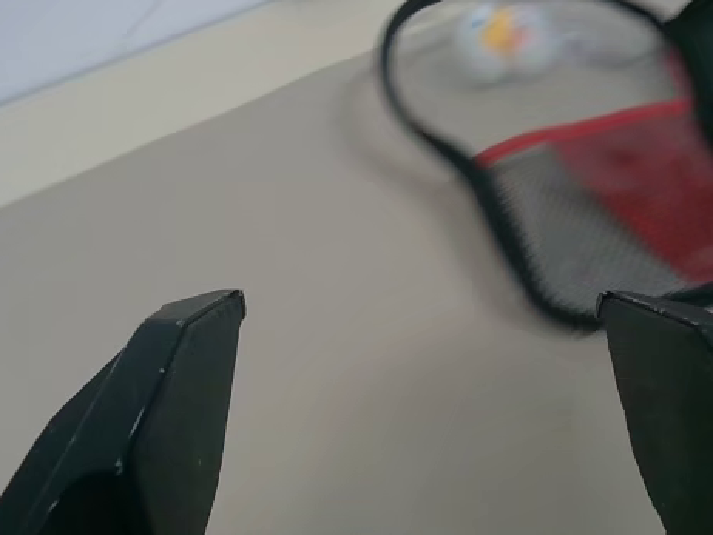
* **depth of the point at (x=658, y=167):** 27 cm
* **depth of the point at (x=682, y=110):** 29 cm
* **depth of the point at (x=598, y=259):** 25 cm
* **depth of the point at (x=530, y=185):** 28 cm
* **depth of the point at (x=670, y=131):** 28 cm
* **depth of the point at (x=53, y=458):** 6 cm
